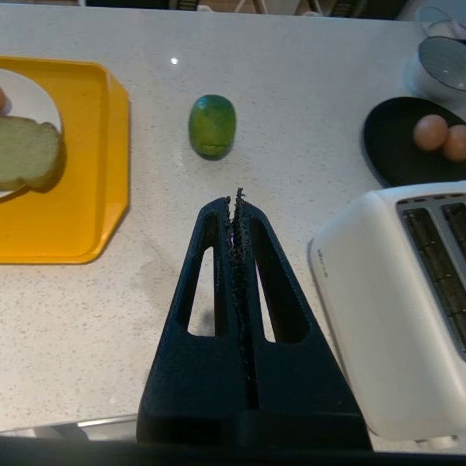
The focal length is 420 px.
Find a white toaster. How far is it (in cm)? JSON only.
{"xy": [440, 305], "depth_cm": 34.0}
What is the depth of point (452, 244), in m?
0.366
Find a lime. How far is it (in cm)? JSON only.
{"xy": [211, 125], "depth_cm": 51.2}
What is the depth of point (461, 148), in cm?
59.0
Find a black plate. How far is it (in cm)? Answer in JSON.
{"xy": [396, 155], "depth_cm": 61.0}
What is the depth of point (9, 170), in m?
0.469
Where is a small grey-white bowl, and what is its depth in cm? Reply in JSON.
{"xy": [450, 65], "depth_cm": 66.0}
